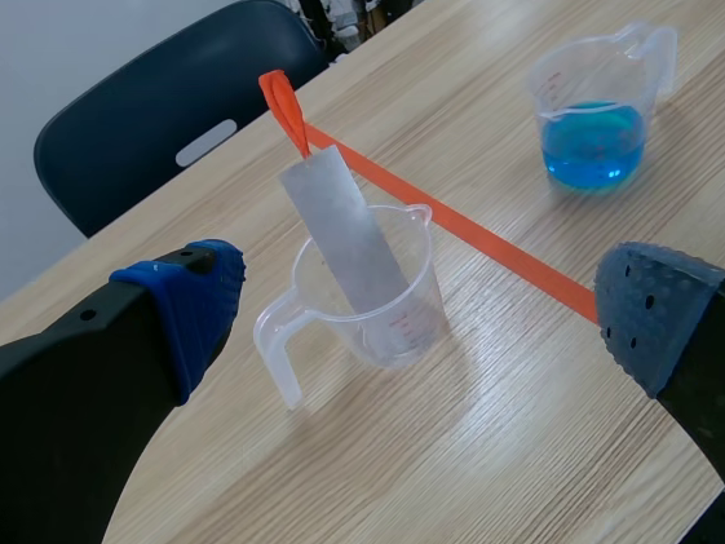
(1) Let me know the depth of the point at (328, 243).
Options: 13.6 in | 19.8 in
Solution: 13.6 in
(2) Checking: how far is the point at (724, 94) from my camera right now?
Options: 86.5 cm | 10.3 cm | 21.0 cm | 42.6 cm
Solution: 42.6 cm
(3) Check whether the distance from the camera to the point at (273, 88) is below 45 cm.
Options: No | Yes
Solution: Yes
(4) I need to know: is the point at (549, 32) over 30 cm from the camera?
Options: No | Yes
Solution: Yes
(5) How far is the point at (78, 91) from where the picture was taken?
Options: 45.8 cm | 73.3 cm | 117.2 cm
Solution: 117.2 cm
